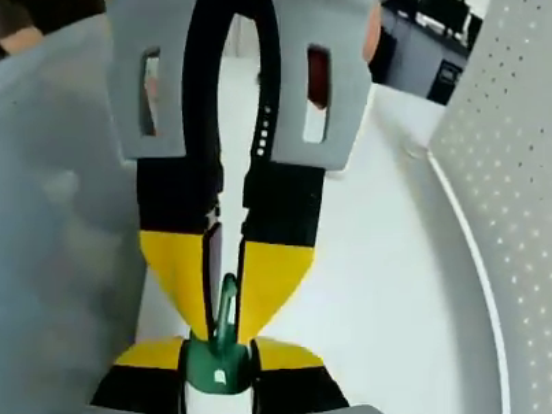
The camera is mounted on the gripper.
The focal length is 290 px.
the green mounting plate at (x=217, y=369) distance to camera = 3.7in.
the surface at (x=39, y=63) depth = 5.8in.
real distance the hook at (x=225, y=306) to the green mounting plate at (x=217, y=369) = 1.1in.
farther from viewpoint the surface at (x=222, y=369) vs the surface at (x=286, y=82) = The surface at (x=222, y=369).
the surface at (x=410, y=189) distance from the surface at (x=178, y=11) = 14.5in.
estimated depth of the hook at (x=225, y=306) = 3.6in.
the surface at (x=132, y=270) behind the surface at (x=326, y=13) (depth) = 6.2in.
